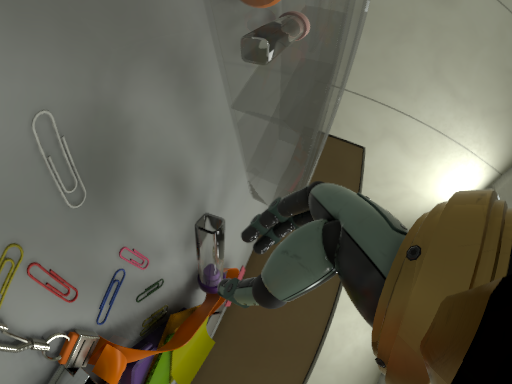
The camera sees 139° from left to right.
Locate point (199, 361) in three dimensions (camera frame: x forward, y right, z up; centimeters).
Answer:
(16.8, -6.0, -18.0)

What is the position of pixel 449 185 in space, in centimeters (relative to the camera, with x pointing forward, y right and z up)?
(145.4, 190.0, 6.4)

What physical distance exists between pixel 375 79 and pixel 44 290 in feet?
5.351

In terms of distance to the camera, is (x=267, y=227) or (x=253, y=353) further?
(x=253, y=353)

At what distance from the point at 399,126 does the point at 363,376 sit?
2773mm

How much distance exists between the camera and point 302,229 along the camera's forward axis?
82 millimetres

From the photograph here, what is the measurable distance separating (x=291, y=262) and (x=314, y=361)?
54.7cm

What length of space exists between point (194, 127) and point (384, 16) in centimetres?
143.4

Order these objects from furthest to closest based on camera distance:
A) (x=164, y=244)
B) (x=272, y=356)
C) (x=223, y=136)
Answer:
(x=272, y=356) > (x=223, y=136) > (x=164, y=244)

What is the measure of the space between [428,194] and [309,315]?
6.788ft

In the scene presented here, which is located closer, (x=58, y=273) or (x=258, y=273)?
(x=58, y=273)

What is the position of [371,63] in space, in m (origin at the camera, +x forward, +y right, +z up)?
(1.066, 0.762, 0.848)

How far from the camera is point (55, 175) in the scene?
0.039 metres

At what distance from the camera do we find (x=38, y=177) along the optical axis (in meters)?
0.034

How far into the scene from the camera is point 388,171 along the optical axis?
1.738 meters

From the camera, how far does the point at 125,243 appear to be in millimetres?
79

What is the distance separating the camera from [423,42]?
75.9 centimetres

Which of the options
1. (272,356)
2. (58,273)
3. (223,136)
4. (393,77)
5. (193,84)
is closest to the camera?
(58,273)

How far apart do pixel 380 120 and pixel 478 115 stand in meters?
0.852

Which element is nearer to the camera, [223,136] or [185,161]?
[185,161]

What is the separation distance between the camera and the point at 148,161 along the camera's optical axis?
3.13 inches

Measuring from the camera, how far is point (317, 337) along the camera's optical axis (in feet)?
1.463

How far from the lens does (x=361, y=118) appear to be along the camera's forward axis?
1.452 meters
